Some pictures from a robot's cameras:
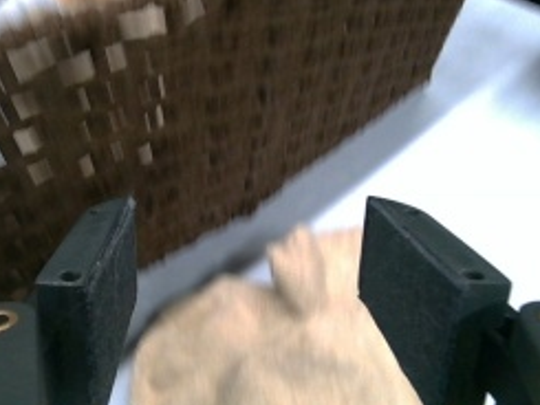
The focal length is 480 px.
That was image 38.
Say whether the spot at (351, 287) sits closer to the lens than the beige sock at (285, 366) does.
No.
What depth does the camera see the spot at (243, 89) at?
17.6 cm.
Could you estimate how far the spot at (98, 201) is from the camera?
14.9 cm.
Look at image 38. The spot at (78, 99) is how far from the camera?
11.8 cm.
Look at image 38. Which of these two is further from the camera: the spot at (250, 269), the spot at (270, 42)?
The spot at (250, 269).
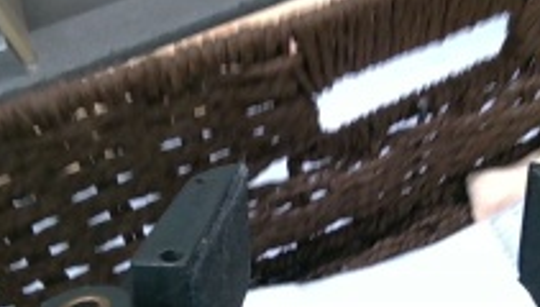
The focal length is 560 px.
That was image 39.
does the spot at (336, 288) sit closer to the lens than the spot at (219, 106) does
No.
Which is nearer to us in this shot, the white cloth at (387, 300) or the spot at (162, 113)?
The spot at (162, 113).
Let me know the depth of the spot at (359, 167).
19.7 cm.
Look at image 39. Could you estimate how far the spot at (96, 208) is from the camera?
17.0 cm.
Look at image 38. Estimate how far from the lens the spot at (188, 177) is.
18.3 cm.
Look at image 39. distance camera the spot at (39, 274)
17.9 cm.
